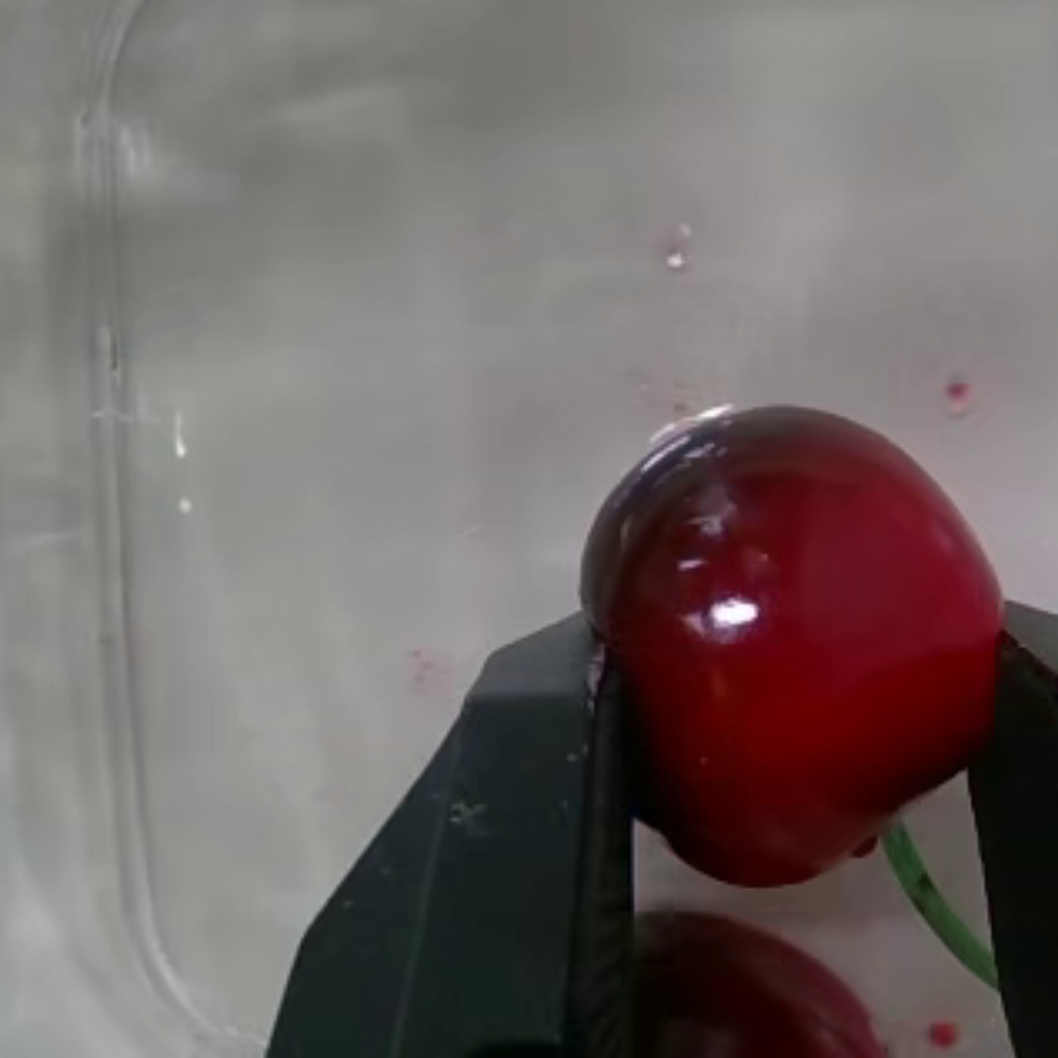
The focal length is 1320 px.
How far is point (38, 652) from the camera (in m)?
0.11
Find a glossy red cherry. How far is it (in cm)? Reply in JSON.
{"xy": [789, 589], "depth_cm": 8.2}
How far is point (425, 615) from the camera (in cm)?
10.6
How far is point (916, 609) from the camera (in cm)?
8.4
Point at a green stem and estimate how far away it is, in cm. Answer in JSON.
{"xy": [916, 879], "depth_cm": 10.6}
